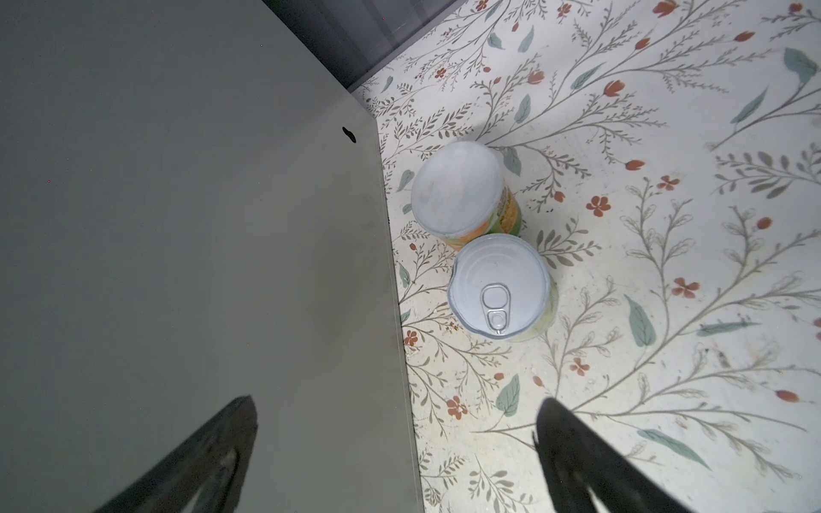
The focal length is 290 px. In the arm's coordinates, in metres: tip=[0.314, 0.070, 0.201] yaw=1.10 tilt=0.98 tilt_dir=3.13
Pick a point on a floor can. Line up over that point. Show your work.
Floor can: at (497, 284)
Where the gripper would land: (517, 387)
Error right in the picture ≈ 0.009 m, ignoring height (the point only appears left of the landing spot because of the viewpoint)
Error up in the picture ≈ 0.068 m
Picture right, in the arm's axes = (cos(yaw), sin(yaw)) = (cos(1.10), sin(1.10)) = (0.454, 0.891)
Picture up, in the arm's axes = (-sin(yaw), cos(yaw)) = (-0.891, 0.454)
Move = error right * picture right + error up * picture up = 0.009 * (0.454, 0.891) + 0.068 * (-0.891, 0.454) = (-0.057, 0.039) m
Target = tip + move = (0.314, 0.070) + (-0.057, 0.039) = (0.257, 0.109) m
Length of the move = sqrt((-0.057)^2 + 0.039^2) = 0.069 m
Already lined up (within 0.02 m)? 0.069 >= 0.02, so no
